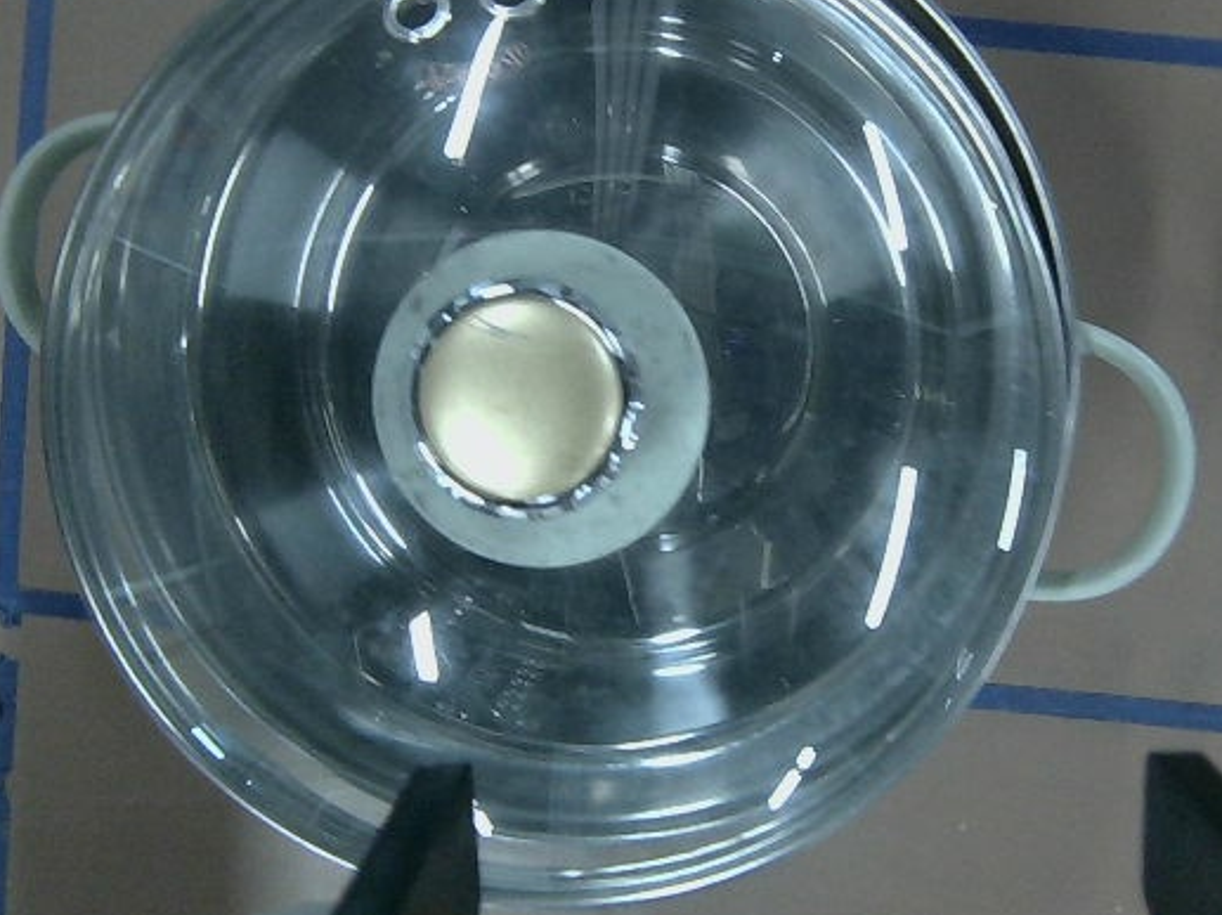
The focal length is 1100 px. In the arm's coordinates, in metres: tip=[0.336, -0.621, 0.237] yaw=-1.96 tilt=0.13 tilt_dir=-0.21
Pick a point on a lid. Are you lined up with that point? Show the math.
Lid: at (561, 365)
Where the gripper would land: (773, 551)
Offset right in the image: about -0.041 m
Offset up in the image: about 0.063 m
Image right, in the arm's axes = (cos(yaw), sin(yaw)) = (cos(-1.96), sin(-1.96)) = (-0.379, -0.925)
Image up, in the arm's axes = (-sin(yaw), cos(yaw)) = (0.925, -0.379)
Move = offset right * image right + offset up * image up = -0.041 * (-0.379, -0.925) + 0.063 * (0.925, -0.379) = (0.074, 0.014) m
New position = tip + move = (0.336, -0.621) + (0.074, 0.014) = (0.410, -0.607) m
Length of the move = sqrt(0.074^2 + 0.014^2) = 0.075 m
Lined up (within 0.02 m)? 0.075 >= 0.02, so no
